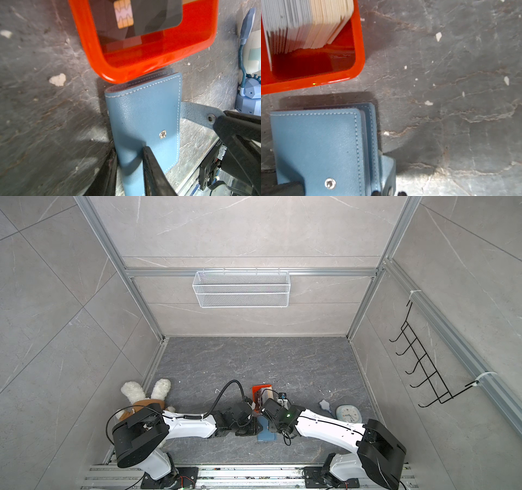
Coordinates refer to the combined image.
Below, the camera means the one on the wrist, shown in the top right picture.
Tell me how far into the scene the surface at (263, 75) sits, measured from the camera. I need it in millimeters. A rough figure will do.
130
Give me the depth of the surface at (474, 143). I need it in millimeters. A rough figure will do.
134
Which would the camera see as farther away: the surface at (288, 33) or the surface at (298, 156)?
surface at (298, 156)
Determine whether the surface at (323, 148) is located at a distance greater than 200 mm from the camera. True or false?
false
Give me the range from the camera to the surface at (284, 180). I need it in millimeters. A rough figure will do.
129
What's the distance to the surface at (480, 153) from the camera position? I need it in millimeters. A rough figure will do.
134
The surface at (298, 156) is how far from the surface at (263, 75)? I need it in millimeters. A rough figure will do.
63
